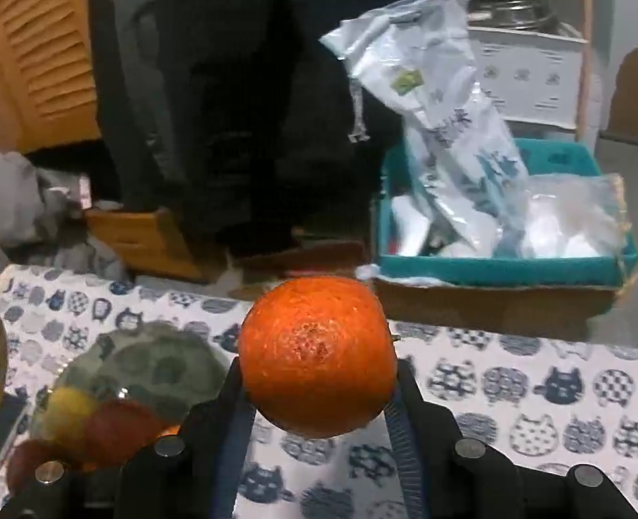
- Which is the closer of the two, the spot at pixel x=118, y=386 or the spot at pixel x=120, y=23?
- The spot at pixel x=118, y=386.
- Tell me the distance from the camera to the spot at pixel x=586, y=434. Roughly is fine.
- 0.27 m.
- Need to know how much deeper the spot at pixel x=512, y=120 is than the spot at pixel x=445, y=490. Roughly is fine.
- 0.56 m.
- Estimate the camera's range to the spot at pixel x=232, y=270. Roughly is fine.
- 1.01 m.
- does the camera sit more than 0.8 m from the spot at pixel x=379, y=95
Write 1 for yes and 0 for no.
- 0
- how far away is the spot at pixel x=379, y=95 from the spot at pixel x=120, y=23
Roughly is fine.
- 0.39 m.
